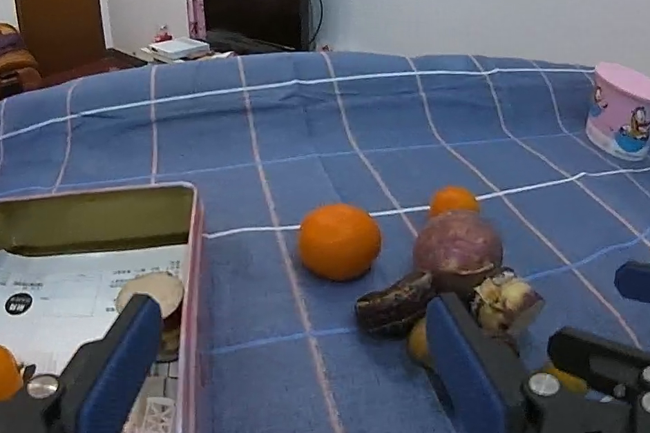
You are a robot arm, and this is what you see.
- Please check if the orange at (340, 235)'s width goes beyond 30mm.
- Yes.
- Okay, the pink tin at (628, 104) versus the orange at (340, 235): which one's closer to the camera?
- The orange.
